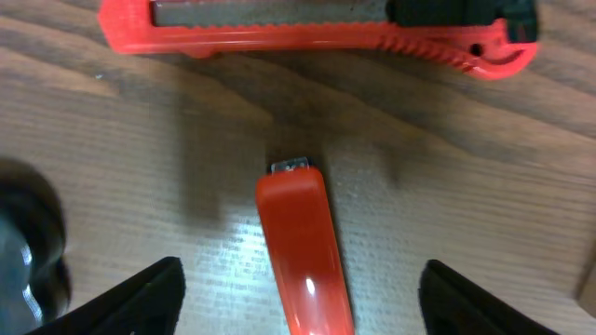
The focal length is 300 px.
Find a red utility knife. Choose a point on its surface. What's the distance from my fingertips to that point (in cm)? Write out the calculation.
Where the fingertips would meet: at (297, 274), depth ≈ 9.5 cm
Red utility knife: at (292, 205), depth ≈ 8.1 cm
Ahead = object depth - fingertip depth = 8.1 - 9.5 = -1.4 cm
Right of the fingertips ≈ -0.1 cm
Down from the fingertips ≈ -2.4 cm
Distance = √(ahead² + right² + down²) = √((-1.4)² + (-0.1)² + (-2.4)²) = 2.8 cm
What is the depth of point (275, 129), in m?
0.118
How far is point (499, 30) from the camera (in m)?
0.101
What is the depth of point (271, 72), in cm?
11.3
